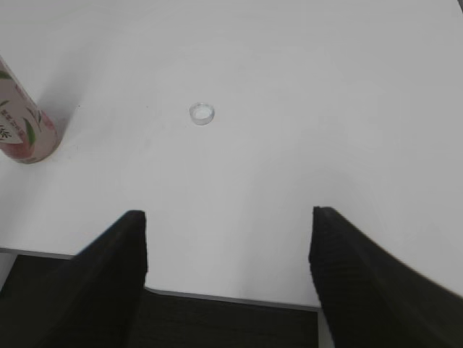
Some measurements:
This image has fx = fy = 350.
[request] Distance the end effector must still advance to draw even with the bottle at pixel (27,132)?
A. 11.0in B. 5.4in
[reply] A.
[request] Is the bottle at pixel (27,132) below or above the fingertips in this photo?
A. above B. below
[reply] A.
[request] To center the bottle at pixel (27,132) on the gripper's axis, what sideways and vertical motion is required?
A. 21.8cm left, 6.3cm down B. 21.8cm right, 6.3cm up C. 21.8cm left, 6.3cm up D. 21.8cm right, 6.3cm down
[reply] A.
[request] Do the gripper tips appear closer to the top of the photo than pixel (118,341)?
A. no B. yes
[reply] B.
